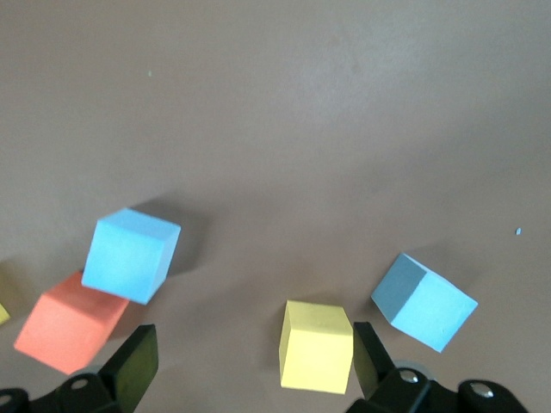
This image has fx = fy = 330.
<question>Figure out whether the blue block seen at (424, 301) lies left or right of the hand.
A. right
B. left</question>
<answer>A</answer>
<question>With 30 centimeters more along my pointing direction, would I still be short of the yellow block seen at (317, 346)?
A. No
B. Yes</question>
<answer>A</answer>
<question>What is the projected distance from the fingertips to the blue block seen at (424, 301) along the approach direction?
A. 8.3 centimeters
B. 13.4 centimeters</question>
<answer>B</answer>
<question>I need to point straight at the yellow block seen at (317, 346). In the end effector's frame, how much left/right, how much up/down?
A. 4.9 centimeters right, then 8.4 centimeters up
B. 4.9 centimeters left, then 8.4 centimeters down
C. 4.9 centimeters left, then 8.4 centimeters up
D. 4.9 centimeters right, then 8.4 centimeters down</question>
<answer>D</answer>
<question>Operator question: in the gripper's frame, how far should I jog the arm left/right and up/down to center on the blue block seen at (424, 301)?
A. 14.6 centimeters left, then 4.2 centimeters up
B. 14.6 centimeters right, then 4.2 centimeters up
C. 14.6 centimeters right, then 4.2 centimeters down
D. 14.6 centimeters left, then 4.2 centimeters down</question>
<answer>C</answer>
